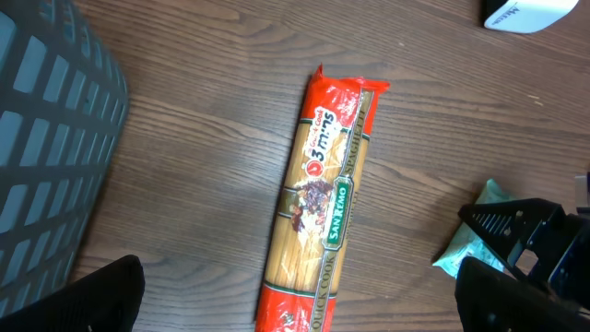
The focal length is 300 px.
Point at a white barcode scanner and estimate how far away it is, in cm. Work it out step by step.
Location: (521, 17)
Opposite edges: (489, 16), (562, 16)
Size in the image = 562 - 489 = 73 px
True size: about 8.5 cm
Depth = focal length * true size / size in the image = 300 * 8.5 / 73 = 34.9 cm
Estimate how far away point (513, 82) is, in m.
0.403
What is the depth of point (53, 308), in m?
0.064
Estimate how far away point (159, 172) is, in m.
0.323
